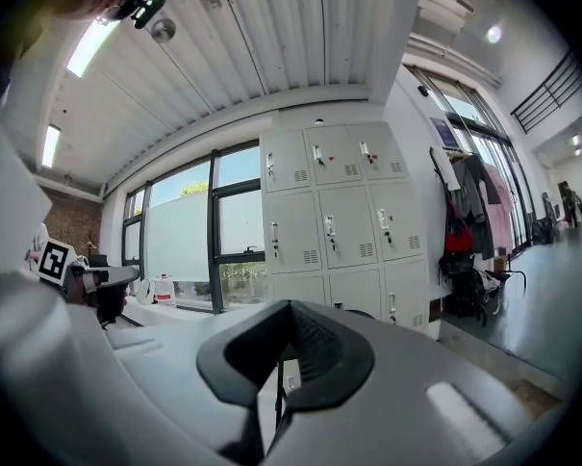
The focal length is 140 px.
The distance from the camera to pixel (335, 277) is 0.68m.
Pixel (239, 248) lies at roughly 1.59m from the camera.
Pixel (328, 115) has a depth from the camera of 1.31m.
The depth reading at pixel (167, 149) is 1.59m.
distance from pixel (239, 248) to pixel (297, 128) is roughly 1.32m
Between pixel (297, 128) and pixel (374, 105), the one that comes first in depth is pixel (297, 128).
